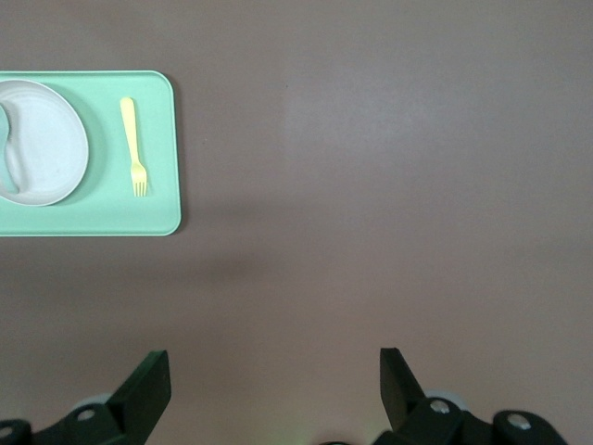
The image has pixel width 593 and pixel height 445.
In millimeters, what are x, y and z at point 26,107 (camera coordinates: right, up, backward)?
(-440, 189, -574)

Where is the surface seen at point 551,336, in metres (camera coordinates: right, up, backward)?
(0.455, -0.202, -0.639)

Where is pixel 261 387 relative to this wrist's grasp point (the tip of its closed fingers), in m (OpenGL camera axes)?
(-0.058, -0.246, -0.501)

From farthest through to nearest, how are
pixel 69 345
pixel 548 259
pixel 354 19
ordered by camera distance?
pixel 69 345 → pixel 548 259 → pixel 354 19

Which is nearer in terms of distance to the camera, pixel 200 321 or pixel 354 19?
pixel 354 19

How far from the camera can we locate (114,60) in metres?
0.564

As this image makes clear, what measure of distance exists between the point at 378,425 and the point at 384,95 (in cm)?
59.7

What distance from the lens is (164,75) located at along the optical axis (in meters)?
0.567

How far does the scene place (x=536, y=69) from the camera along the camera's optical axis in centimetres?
55.8

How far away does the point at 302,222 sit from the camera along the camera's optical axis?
608 mm

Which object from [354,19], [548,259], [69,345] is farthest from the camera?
[69,345]

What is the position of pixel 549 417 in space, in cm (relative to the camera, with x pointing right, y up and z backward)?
(47.2, -36.4, -66.9)

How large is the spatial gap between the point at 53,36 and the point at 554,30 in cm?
77.9

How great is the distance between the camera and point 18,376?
66.7 centimetres

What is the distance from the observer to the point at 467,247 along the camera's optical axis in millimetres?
611

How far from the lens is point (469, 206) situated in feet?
1.963

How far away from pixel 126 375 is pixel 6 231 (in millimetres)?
331

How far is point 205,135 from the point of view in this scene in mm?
583

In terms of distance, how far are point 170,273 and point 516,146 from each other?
0.619m

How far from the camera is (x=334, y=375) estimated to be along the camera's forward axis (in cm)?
65.8

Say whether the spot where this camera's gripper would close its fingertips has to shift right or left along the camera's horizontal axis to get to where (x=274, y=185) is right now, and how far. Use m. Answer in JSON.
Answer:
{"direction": "left", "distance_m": 0.029}

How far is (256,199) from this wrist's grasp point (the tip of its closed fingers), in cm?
45.3

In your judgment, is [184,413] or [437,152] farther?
[184,413]

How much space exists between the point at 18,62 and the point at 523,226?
2.844 ft

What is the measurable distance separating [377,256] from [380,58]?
0.319 metres

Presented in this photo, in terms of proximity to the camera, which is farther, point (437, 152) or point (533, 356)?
point (533, 356)

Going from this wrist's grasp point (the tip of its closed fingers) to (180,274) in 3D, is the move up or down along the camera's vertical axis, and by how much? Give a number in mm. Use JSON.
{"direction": "down", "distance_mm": 29}
